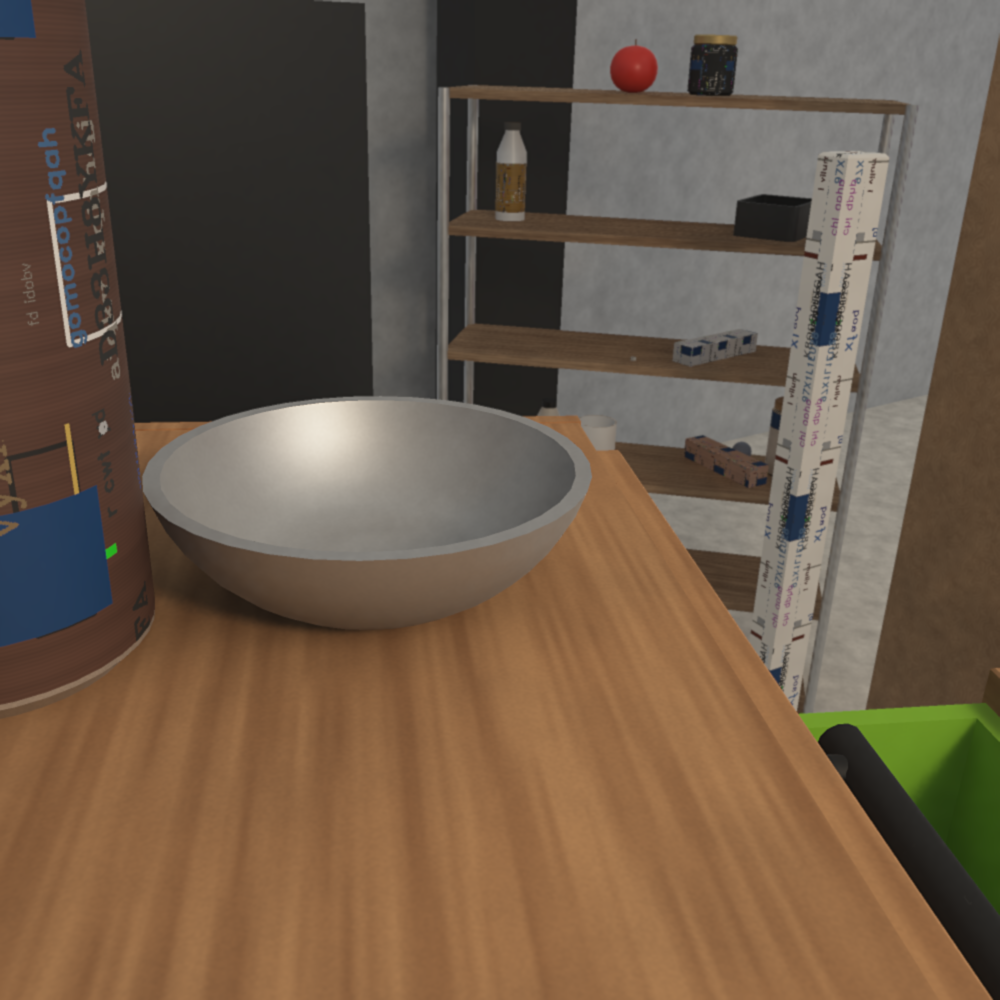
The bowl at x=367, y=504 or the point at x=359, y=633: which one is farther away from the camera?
bowl at x=367, y=504
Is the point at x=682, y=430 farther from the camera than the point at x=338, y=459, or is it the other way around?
point at x=682, y=430
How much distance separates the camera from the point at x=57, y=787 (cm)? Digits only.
14.6
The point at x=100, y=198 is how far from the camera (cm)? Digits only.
15.1
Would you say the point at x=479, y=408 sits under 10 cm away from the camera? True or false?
False
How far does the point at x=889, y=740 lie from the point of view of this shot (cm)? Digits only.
34.4
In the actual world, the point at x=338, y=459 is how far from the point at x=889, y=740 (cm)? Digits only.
22.0
